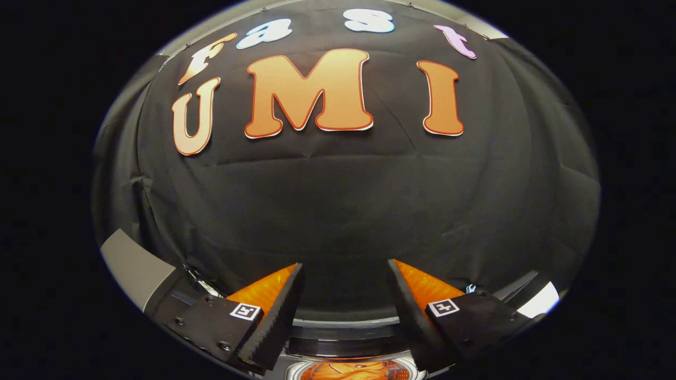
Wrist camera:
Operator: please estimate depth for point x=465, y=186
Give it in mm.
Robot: About 490 mm.
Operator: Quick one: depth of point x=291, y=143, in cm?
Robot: About 46.8 cm.
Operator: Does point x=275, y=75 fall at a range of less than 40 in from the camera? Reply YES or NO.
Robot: YES.
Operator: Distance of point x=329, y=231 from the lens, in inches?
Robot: About 22.0 in.
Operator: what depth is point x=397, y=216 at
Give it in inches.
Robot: About 21.0 in.
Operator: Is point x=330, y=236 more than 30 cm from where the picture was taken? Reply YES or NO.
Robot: YES.
